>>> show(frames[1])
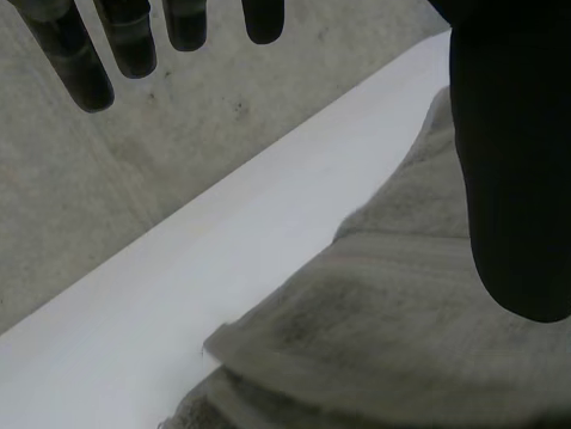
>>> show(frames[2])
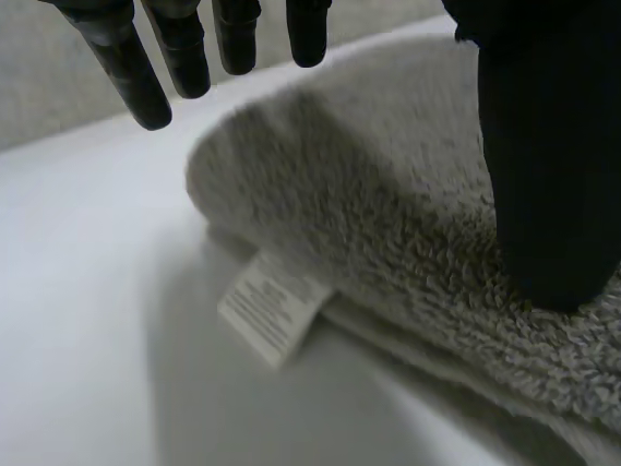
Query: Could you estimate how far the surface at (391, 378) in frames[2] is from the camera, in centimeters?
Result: 29.2 centimetres.
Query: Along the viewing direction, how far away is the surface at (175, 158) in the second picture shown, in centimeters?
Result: Estimated at 50.2 centimetres.
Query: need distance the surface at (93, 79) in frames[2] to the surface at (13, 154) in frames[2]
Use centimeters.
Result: Somewhere around 14.2 centimetres.
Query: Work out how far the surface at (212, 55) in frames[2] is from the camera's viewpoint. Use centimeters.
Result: About 62.1 centimetres.
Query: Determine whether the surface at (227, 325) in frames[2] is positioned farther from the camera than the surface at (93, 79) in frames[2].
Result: No.
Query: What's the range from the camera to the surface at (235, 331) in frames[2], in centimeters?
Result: Close to 33.2 centimetres.
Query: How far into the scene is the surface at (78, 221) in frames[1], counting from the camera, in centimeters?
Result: The camera is 59.8 centimetres from the surface at (78, 221) in frames[1].
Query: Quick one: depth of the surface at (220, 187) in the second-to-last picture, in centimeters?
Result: Roughly 67.0 centimetres from the viewpoint.
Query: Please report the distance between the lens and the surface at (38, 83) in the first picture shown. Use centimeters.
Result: Its depth is about 56.7 centimetres.
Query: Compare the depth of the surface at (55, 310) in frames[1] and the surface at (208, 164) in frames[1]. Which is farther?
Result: I'd go with the surface at (208, 164) in frames[1].
